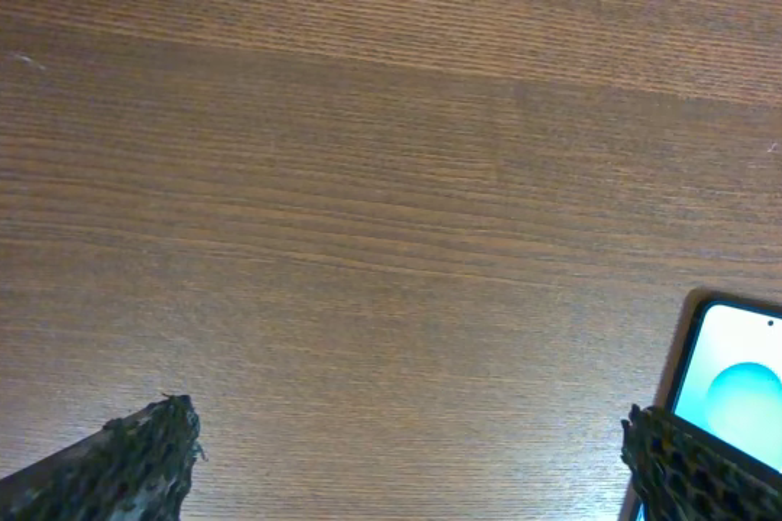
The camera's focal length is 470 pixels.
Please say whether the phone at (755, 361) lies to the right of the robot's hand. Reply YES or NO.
YES.
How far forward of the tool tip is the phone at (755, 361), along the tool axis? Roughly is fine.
Still 13 cm.
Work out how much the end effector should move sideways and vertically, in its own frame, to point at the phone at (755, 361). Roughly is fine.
Go 18 cm to the right and 9 cm down.
